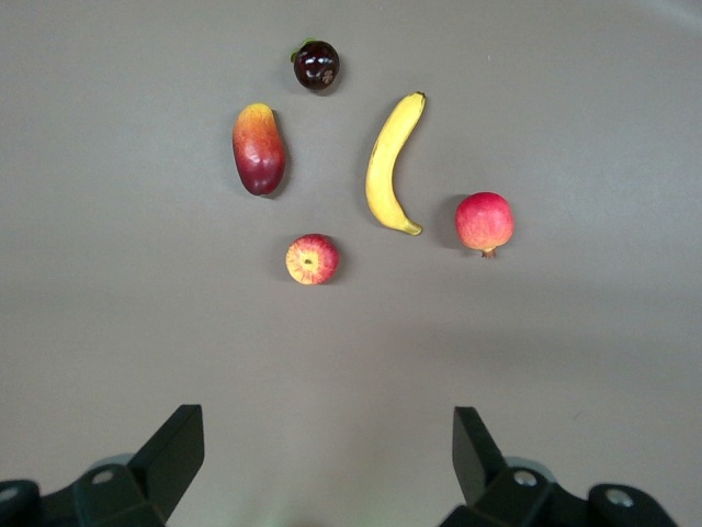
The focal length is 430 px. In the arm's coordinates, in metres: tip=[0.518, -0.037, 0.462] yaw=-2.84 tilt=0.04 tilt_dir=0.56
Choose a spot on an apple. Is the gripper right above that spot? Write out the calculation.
Apple: pixel (312, 259)
Going straight down, the gripper lands at: (360, 278)
Offset right in the picture ≈ -0.062 m
Offset up in the picture ≈ 0.035 m
Picture right, in the arm's axes = (cos(yaw), sin(yaw)) = (cos(-2.84), sin(-2.84)) = (-0.955, -0.297)
Picture up, in the arm's axes = (-sin(yaw), cos(yaw)) = (0.297, -0.955)
Move = offset right × picture right + offset up × picture up = -0.062 × (-0.955, -0.297) + 0.035 × (0.297, -0.955) = (0.070, -0.015) m
New position = tip + move = (0.518, -0.037) + (0.070, -0.015) = (0.588, -0.052) m
Distance to move = √(0.070² + (-0.015)²) = 0.072 m
Lined up (within 0.02 m)? 0.072 ≥ 0.02, so no
